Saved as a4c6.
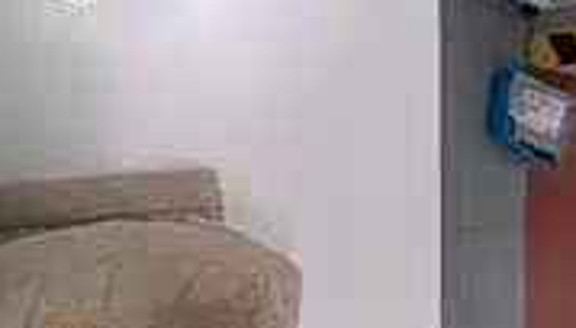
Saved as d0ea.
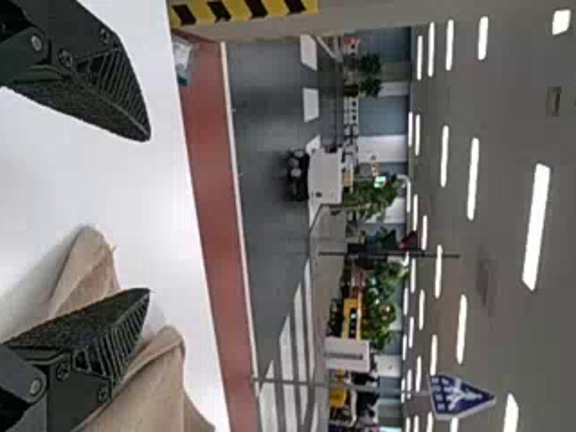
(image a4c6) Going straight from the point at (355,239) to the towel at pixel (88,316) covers 15.6 cm.
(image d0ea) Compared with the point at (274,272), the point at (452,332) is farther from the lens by 277.6 cm.
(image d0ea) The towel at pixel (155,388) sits 35.8 cm from the camera.
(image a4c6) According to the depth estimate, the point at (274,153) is 33.1 cm from the camera.
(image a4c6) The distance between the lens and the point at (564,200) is 222.2 cm.
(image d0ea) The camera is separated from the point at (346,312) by 888.6 cm.
